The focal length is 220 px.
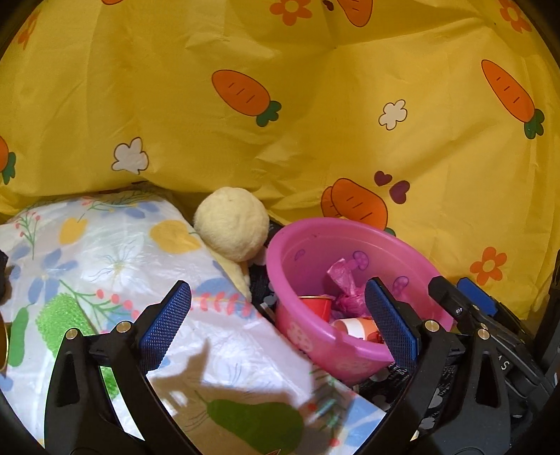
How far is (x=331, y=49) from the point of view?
0.358 m

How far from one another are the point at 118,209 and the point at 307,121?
432 mm

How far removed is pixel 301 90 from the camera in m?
0.408

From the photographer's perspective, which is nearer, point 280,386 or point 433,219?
point 280,386

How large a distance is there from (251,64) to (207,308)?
42.2 centimetres

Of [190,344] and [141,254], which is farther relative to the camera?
[141,254]

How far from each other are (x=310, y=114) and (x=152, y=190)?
0.383 meters

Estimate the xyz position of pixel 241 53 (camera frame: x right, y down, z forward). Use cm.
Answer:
(-7.3, -33.0, 30.6)

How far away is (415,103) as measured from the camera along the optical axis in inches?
11.45

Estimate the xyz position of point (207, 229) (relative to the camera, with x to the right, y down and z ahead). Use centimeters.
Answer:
(-12.3, 0.4, 35.1)

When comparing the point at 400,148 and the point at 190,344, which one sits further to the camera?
the point at 400,148

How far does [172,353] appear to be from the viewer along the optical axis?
161mm

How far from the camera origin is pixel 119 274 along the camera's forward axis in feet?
0.664

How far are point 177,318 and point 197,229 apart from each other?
11.45 inches

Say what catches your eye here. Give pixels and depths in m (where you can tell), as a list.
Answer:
- cream plush ball (232, 224): 0.350 m
- floral plastic sheet (103, 252): 0.213 m
- white-and-orange paper cup (358, 326): 0.217 m
- red cup (313, 304)
- crumpled pink plastic bag (346, 286): 0.331 m
- pink plastic basin (337, 354): 0.166 m

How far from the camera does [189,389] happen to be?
0.450 feet

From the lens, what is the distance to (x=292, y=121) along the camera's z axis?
0.455m

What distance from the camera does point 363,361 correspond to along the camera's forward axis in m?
0.160
